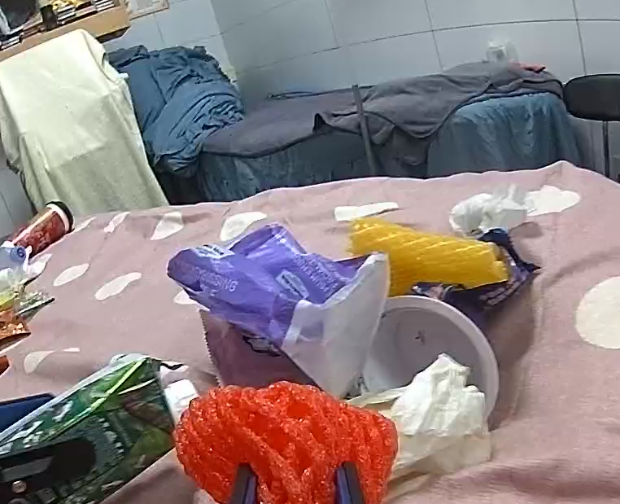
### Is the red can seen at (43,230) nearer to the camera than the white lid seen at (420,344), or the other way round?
The white lid is nearer the lens.

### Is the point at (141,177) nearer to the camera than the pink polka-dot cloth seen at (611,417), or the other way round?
The pink polka-dot cloth seen at (611,417) is nearer the lens.

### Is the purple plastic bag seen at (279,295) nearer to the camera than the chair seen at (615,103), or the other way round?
The purple plastic bag is nearer the lens.

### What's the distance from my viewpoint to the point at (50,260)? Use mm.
908 mm.

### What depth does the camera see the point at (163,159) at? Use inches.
Somewhere near 79.0 in.

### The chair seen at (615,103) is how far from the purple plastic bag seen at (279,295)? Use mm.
Straight line: 1274 mm.

